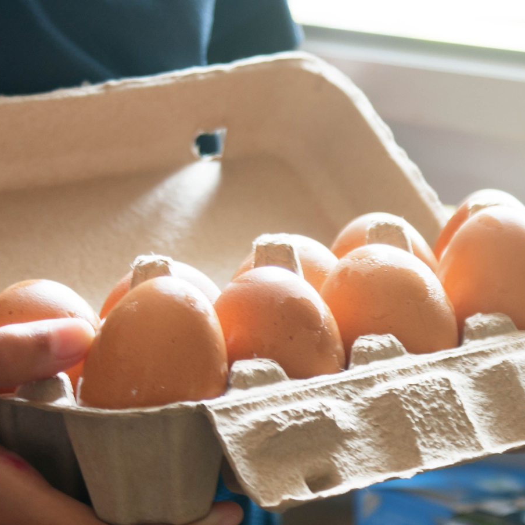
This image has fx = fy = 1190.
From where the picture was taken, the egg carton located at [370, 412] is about 0.40 m away.
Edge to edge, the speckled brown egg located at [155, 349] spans 0.04 m.
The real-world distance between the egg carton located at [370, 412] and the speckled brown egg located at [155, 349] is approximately 0.07 m.
